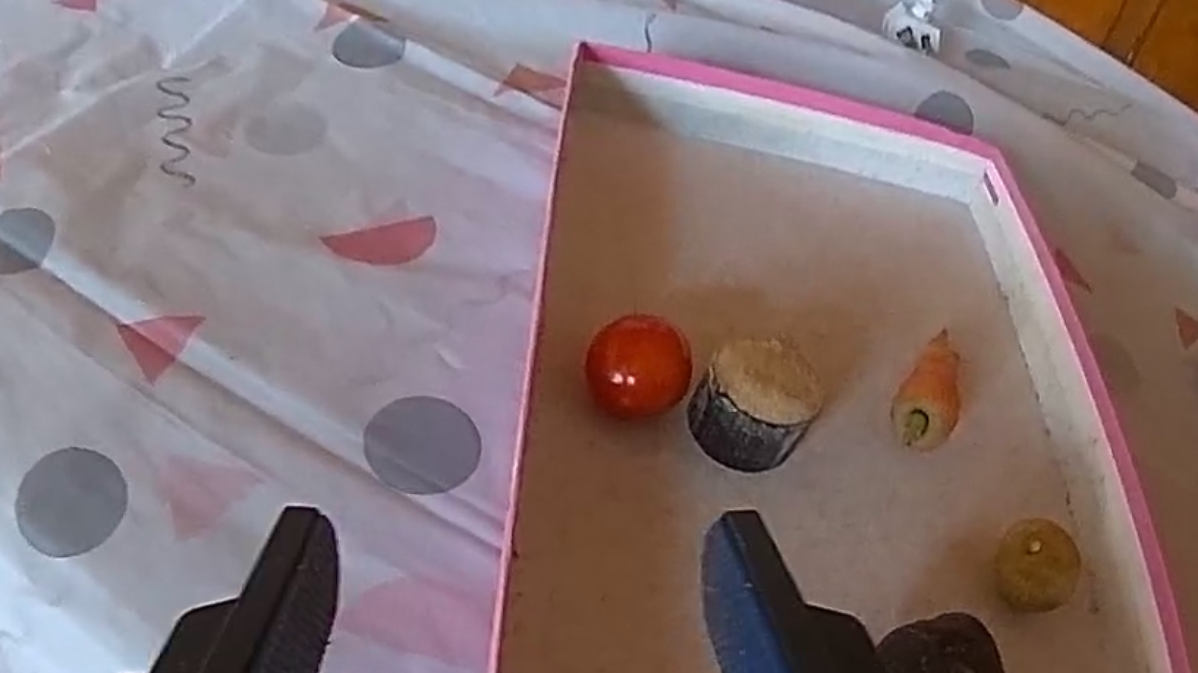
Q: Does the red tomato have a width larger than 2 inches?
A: No.
